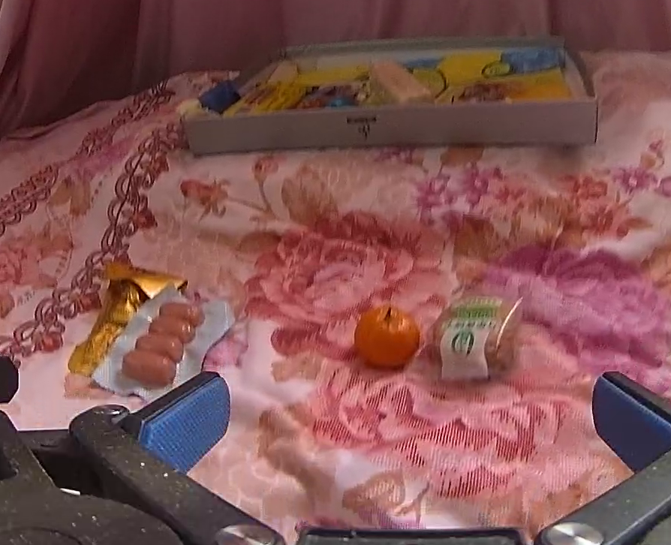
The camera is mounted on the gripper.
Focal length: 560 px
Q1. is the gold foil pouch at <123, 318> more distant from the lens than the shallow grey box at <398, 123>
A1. no

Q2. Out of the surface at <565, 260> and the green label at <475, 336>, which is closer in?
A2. the green label at <475, 336>

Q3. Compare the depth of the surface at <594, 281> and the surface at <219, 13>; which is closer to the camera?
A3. the surface at <594, 281>

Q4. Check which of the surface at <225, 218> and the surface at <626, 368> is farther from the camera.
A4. the surface at <225, 218>

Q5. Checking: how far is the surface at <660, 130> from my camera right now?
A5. approx. 389 mm

